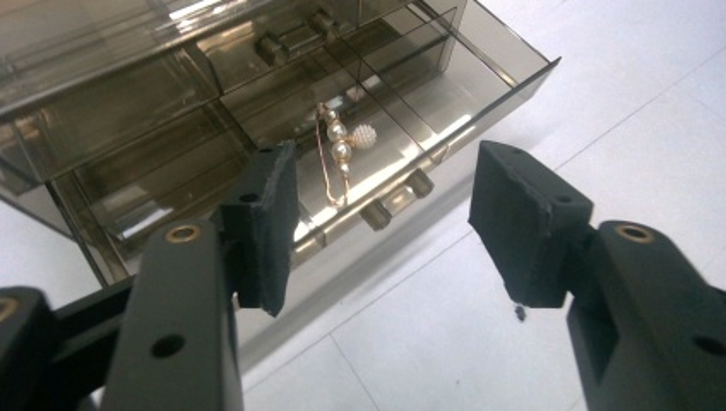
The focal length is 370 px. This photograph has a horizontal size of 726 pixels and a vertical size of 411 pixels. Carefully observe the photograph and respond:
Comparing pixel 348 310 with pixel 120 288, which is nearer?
pixel 120 288

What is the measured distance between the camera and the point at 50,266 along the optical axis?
0.608ft

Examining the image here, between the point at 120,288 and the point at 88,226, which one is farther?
the point at 88,226

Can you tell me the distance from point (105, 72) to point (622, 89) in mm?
308

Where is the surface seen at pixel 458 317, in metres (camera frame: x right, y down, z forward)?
(0.048, 0.056, 0.186)

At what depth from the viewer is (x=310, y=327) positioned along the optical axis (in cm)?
18.0

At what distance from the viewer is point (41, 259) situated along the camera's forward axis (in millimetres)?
187

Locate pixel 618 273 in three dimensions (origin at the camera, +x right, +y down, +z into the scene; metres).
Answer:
(0.045, 0.012, 0.064)

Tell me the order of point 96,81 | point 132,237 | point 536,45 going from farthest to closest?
point 536,45
point 132,237
point 96,81

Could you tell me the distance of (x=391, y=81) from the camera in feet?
0.744

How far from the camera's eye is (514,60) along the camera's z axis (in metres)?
0.199

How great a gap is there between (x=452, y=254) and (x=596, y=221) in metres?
0.090

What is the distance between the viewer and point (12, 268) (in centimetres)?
18.4

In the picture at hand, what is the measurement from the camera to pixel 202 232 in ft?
0.252

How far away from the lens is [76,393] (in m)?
0.064

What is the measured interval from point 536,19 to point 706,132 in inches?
5.65

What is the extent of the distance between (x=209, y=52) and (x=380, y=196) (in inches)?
3.33
